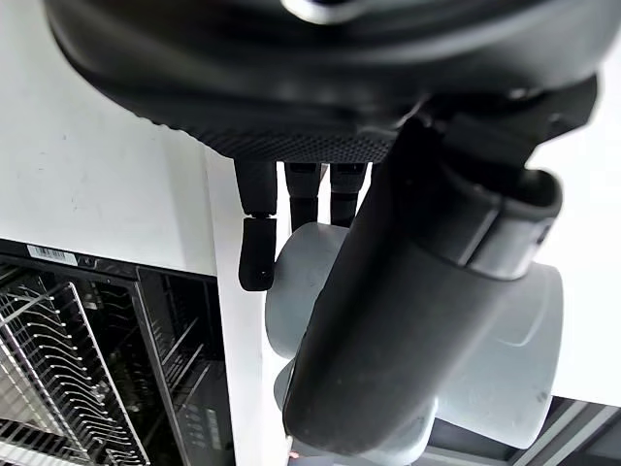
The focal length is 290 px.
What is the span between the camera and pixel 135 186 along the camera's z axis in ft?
0.811

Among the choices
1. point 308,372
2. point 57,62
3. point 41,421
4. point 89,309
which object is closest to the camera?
point 308,372

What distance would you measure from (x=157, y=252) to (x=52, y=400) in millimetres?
397

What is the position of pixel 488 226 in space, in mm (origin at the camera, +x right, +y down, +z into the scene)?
(25, -3, 43)

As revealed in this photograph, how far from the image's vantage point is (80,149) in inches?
9.44

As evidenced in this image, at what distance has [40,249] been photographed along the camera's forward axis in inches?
12.13

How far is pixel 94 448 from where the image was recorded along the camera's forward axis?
1.700 ft

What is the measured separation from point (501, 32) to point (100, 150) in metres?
0.294

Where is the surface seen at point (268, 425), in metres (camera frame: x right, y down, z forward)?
(-0.071, 0.223, 0.362)

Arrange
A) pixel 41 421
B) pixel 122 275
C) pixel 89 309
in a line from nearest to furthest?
pixel 122 275 < pixel 89 309 < pixel 41 421

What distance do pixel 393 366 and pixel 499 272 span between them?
0.085 feet

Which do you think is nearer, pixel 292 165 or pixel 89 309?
pixel 292 165

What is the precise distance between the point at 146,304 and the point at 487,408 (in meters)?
0.342

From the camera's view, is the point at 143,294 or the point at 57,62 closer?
the point at 57,62

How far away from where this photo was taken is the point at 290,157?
9.0cm

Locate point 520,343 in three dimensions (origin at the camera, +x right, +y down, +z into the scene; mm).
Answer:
(67, 33, 99)

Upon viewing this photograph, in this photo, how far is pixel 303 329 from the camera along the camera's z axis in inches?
5.10

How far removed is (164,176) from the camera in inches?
9.35

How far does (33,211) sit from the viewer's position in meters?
0.282

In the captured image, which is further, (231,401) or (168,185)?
(231,401)

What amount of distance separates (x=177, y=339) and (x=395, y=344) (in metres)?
0.366

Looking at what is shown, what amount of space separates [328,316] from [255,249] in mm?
84

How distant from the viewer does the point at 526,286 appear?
107 mm
